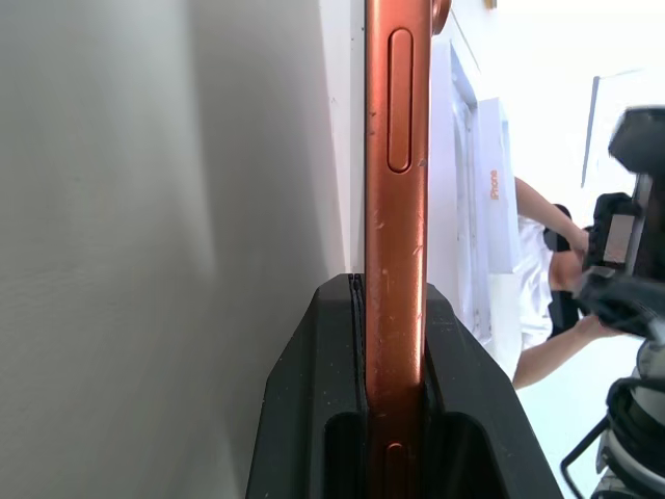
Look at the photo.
**What distance is the phone @ column 395, row 125 from the camera at (cm)? Just the number.**
6.0

**How much distance separates the camera from the spot at column 159, row 211 (cm)? Just the number.**
8.2

**Please report the distance between the lens and the spot at column 158, row 120. [cm] Just the number.**
8.4

**does the spot at column 365, row 409 exceed 10 cm in distance from the camera
Reply YES or NO.**
NO.

